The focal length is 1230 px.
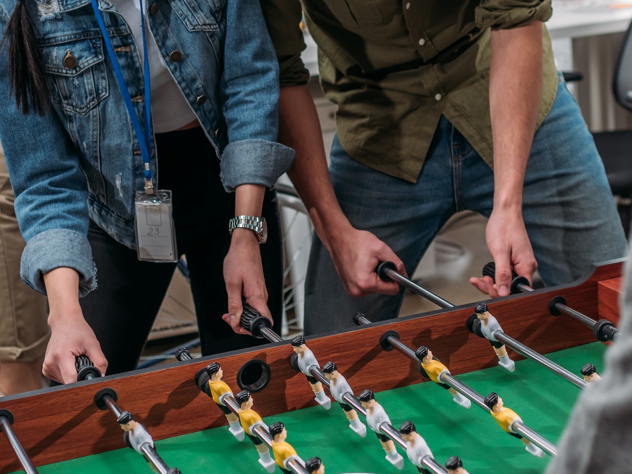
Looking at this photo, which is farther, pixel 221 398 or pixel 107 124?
pixel 107 124

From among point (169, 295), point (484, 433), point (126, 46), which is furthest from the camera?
point (169, 295)

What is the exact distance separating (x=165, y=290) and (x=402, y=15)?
0.72 metres

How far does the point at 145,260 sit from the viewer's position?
2.36 meters

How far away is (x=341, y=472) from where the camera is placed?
1.63m

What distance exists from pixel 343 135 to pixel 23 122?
667mm

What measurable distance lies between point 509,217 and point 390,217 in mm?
310

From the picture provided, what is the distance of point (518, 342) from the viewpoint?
1.91 m

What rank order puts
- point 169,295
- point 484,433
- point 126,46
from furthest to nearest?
1. point 169,295
2. point 126,46
3. point 484,433

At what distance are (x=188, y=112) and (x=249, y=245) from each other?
0.31 meters

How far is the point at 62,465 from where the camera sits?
1.71m

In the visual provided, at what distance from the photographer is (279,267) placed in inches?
102

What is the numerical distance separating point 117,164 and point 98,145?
0.05 metres

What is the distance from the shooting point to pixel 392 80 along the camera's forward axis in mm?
2451

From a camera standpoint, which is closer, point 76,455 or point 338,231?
point 76,455

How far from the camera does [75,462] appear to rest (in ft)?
5.64

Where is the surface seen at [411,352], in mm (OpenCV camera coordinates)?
(141, 171, 1838)

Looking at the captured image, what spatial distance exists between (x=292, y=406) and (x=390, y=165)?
77 cm

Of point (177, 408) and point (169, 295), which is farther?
point (169, 295)

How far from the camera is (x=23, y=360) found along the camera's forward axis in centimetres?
328

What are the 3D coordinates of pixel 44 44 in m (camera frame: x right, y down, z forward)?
(-0.48, -0.34, 2.18)

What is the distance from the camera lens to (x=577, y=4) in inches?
174

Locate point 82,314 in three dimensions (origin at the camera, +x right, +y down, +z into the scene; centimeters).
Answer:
(-40, 13, 212)
